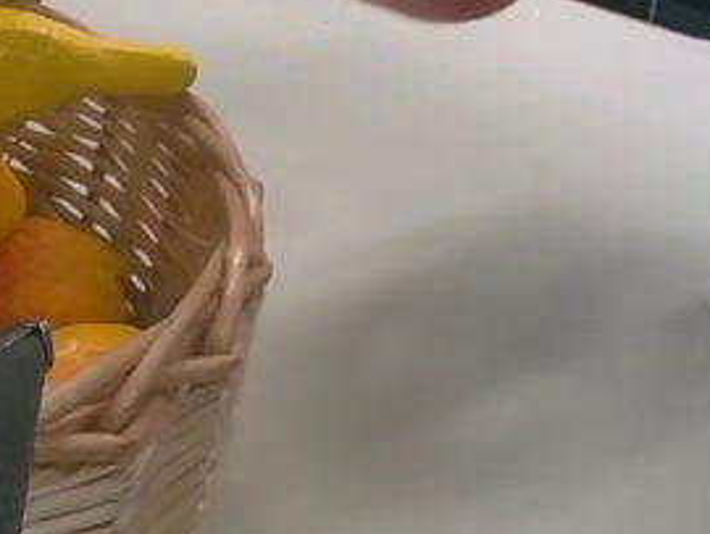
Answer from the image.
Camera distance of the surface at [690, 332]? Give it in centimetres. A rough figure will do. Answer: about 42 cm
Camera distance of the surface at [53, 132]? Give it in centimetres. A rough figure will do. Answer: about 30 cm
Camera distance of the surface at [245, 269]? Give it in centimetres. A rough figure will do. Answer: about 21 cm
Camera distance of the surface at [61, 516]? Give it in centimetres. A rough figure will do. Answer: about 17 cm
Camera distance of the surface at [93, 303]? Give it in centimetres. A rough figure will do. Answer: about 27 cm
